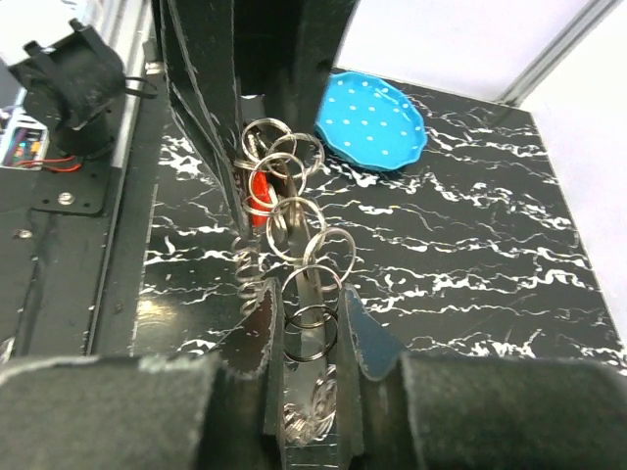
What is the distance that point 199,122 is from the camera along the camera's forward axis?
0.155 m

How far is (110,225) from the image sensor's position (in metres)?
0.438

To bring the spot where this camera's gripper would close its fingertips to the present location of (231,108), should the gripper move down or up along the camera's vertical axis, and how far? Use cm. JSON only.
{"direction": "up", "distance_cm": 7.0}

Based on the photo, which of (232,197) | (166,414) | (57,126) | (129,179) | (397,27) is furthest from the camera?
(397,27)

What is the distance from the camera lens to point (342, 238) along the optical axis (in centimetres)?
52.2

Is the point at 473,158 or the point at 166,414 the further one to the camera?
the point at 473,158

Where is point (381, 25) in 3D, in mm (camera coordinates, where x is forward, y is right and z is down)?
(674, 114, -378)

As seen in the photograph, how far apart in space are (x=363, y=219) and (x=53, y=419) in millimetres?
525

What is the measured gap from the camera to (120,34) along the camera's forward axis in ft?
1.846

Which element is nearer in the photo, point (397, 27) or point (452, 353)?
point (452, 353)

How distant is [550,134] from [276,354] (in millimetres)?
853

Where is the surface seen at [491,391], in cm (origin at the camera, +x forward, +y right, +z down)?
(3.2, 1.5, 1.3)

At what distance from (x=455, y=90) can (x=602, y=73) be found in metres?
0.256

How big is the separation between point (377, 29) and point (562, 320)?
573 millimetres

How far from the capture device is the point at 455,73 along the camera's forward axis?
77.5cm

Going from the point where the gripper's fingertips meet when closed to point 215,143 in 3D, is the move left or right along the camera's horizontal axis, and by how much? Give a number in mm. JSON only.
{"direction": "left", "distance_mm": 40}

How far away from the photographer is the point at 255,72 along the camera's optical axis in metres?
0.182

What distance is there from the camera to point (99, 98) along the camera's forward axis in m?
0.372

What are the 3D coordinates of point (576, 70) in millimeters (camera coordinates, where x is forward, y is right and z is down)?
(706, 483, -313)

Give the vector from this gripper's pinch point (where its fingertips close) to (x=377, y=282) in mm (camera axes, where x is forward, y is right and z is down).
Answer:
(360, 82, 38)

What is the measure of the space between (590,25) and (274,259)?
0.695 metres

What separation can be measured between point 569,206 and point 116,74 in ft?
2.461

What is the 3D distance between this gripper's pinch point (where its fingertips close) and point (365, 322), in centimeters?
5.1

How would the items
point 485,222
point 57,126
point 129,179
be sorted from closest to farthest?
1. point 57,126
2. point 129,179
3. point 485,222

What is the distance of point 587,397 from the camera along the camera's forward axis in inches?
1.24

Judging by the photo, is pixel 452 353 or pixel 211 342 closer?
pixel 211 342

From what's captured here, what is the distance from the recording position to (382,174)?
0.597m
